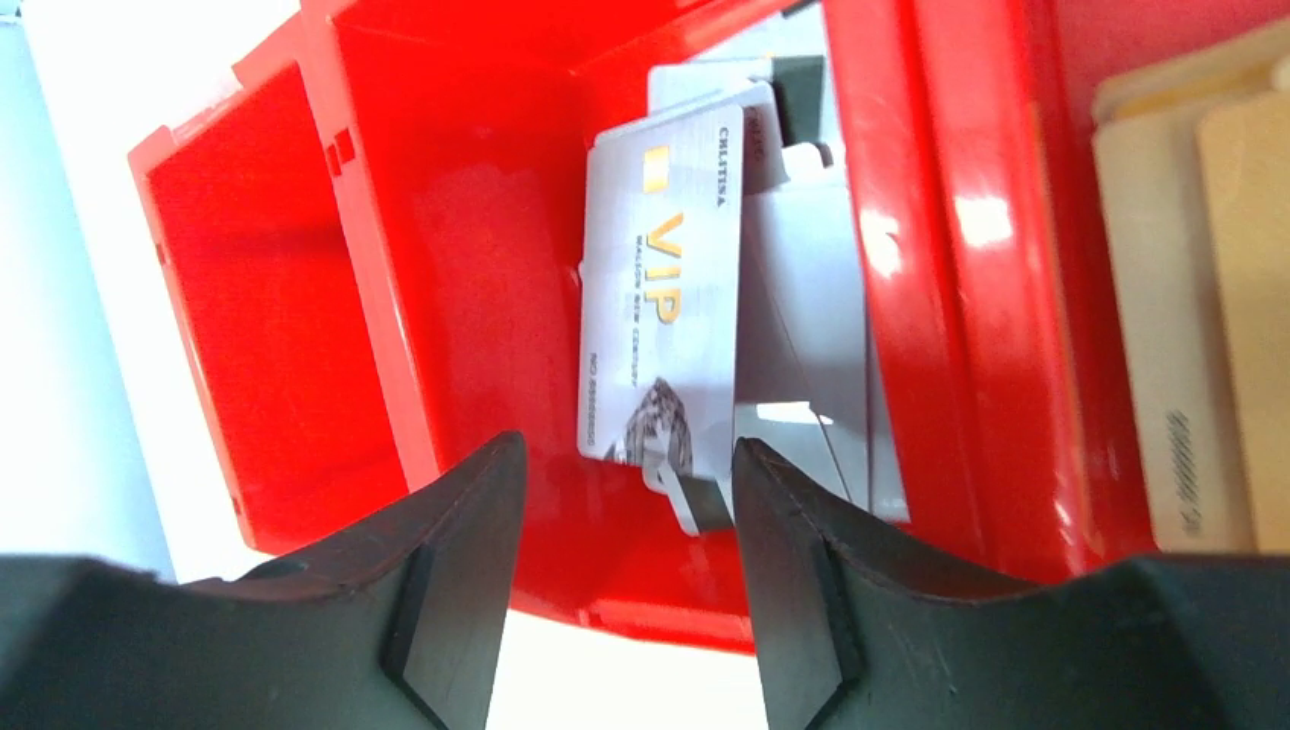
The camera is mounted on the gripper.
Estimate the camera's range to the thin credit card @ x=665, y=168.
Answer:
About 0.158m
The thin credit card @ x=665, y=168, length end to end?
Answer:
About 0.085m
